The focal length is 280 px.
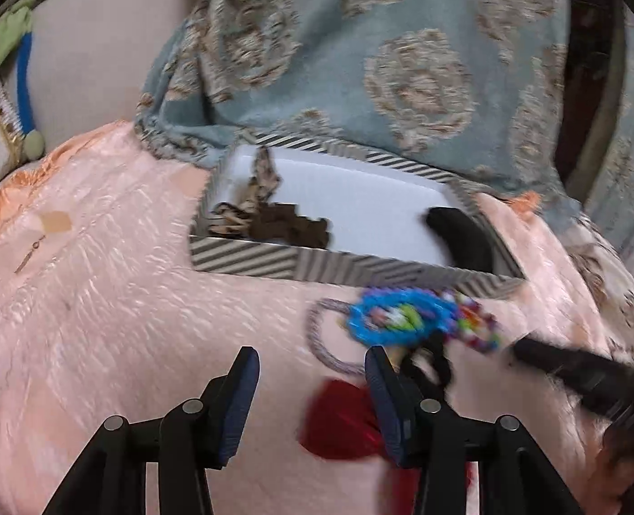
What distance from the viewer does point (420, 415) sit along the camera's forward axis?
0.220ft

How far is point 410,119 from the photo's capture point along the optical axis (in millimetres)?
414

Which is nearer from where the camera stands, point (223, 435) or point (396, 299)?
point (223, 435)

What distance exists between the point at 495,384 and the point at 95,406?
0.279 meters

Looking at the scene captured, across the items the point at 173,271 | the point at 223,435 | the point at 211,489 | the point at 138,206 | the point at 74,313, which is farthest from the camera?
the point at 138,206

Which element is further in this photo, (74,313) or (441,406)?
(74,313)

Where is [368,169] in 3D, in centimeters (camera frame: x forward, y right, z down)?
(38.8, 7.6, -12.9)

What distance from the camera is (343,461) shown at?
11.8cm

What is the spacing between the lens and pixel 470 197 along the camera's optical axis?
13.78 inches

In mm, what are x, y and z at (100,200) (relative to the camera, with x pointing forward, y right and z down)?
(246, -248, -73)

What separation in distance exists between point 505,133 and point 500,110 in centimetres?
5.0

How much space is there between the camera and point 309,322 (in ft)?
0.620

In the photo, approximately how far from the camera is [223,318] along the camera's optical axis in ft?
0.573

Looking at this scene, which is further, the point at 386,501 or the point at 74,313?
the point at 74,313

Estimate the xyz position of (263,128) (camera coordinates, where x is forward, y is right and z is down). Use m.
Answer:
(0.392, -0.081, -0.201)

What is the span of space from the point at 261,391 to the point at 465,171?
1.636 ft

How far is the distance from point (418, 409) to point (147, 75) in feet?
1.703

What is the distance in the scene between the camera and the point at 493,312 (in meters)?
0.239

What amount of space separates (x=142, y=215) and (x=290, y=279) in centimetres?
15.1

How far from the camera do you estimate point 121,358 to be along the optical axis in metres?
0.131

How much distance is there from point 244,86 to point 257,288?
1.169 feet

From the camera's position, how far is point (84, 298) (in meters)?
0.140

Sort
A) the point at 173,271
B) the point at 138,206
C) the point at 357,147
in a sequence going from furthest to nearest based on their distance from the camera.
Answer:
the point at 357,147
the point at 138,206
the point at 173,271
